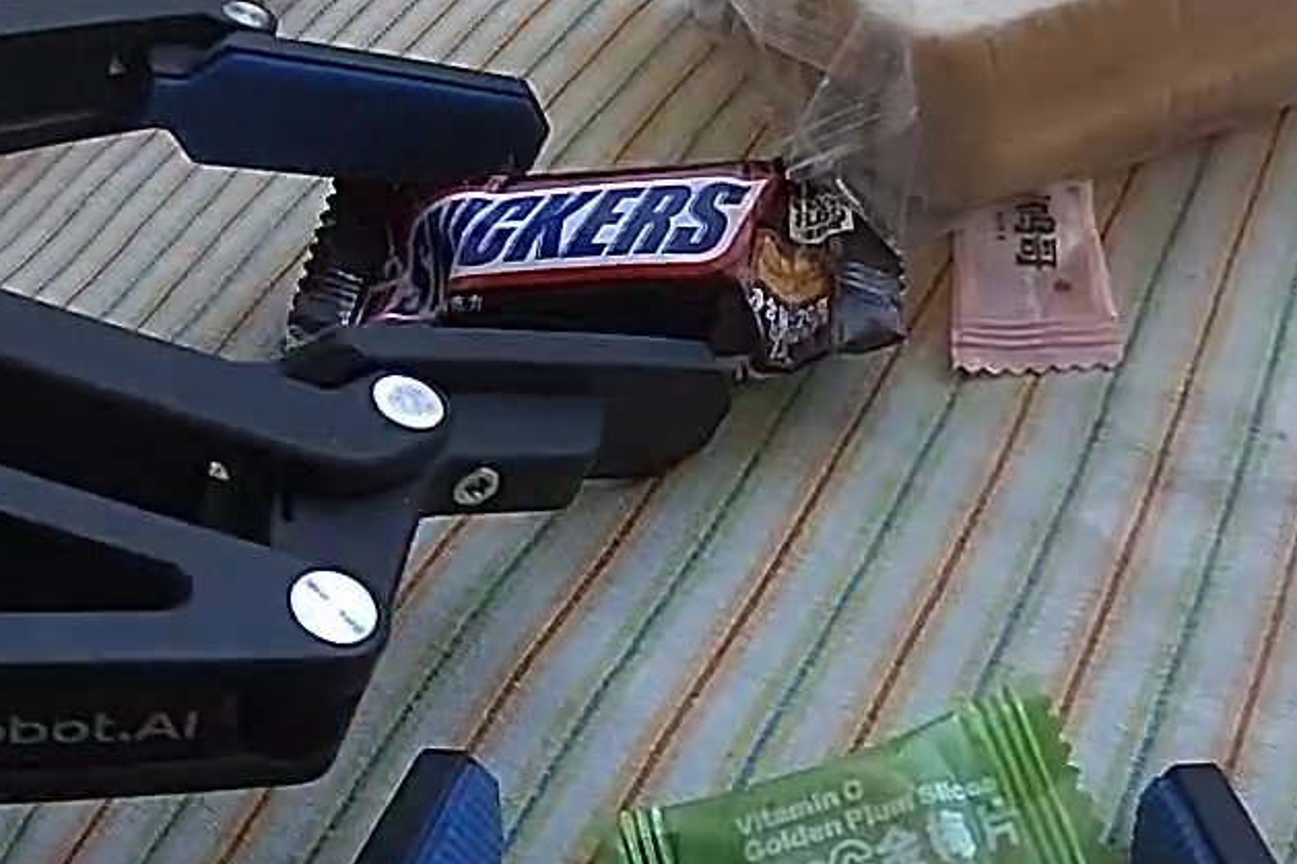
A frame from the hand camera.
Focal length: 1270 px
<question>Quick check: is the small pink sachet at pixel (1032, 306) less than 5 cm wide? (yes/no)</question>
<answer>yes</answer>
<question>Left or right: in which direction does the green candy packet at pixel (941, 836) need to move to be horizontally centred, with the camera kept still?</question>
<answer>left</answer>
<question>If the small pink sachet at pixel (1032, 306) had to go to where the green candy packet at pixel (941, 836) is, what would the move be in the camera's left/right, up/down and forward/back directions?</question>
<answer>left by 1.7 cm, down by 5.6 cm, back by 4.9 cm</answer>
